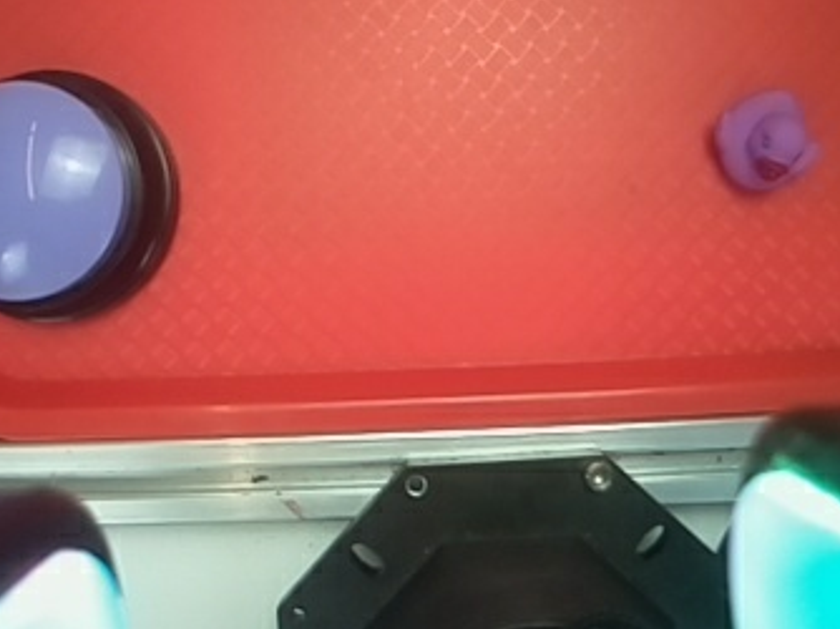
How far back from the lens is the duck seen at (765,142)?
~0.302m.
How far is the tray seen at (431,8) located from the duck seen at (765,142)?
~0.135m.
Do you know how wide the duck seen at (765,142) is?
~0.034m.
